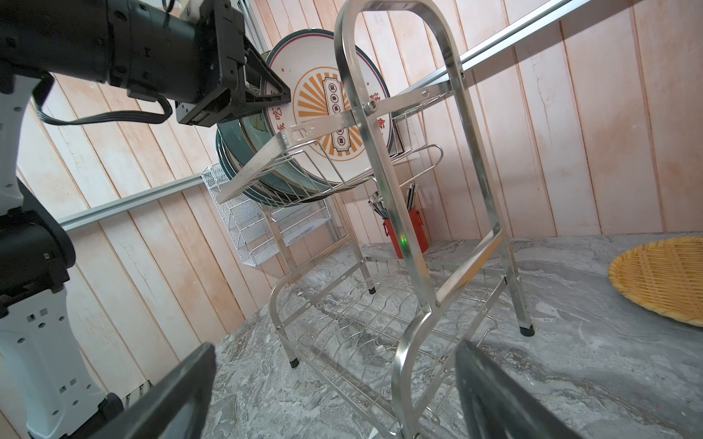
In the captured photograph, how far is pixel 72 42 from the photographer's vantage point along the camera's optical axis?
14.3 centimetres

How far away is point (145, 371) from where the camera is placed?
669 millimetres

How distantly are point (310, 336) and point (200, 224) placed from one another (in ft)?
1.609

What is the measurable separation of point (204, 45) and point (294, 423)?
445 millimetres

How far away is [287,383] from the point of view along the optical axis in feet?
1.433

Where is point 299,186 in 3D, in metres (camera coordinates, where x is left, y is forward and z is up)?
(0.042, 0.290, 0.032)

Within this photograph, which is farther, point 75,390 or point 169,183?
point 169,183

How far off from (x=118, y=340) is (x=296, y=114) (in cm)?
75.6

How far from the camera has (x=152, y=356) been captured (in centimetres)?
68.1

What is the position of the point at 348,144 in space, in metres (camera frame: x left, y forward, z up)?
(-0.018, 0.322, 0.087)

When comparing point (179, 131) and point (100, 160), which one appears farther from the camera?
point (179, 131)

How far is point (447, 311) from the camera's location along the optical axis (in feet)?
1.432

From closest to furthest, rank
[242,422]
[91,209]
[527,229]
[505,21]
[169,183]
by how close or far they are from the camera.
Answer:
[242,422]
[505,21]
[527,229]
[91,209]
[169,183]

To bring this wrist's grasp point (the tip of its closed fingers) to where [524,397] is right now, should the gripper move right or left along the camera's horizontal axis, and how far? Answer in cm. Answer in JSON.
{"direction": "right", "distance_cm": 5.2}

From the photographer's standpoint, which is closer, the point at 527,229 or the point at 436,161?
the point at 527,229

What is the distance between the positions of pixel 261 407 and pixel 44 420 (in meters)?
0.264

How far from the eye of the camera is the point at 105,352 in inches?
24.67

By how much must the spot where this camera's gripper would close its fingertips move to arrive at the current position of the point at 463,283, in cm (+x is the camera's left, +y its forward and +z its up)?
(-13.3, 15.7, -1.5)

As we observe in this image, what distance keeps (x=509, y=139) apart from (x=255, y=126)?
0.528m

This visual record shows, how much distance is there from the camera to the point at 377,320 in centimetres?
49.4

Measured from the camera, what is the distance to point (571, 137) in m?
0.454

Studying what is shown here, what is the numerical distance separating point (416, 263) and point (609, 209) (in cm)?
49.6

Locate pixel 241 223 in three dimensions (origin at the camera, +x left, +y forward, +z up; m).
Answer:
(0.282, 0.749, -0.024)

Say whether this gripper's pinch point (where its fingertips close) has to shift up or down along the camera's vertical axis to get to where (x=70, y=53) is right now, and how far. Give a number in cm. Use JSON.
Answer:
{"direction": "up", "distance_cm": 14.1}

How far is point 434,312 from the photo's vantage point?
0.730 ft

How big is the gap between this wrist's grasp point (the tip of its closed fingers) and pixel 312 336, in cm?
48.5

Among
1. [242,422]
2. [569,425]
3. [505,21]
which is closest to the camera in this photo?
[569,425]
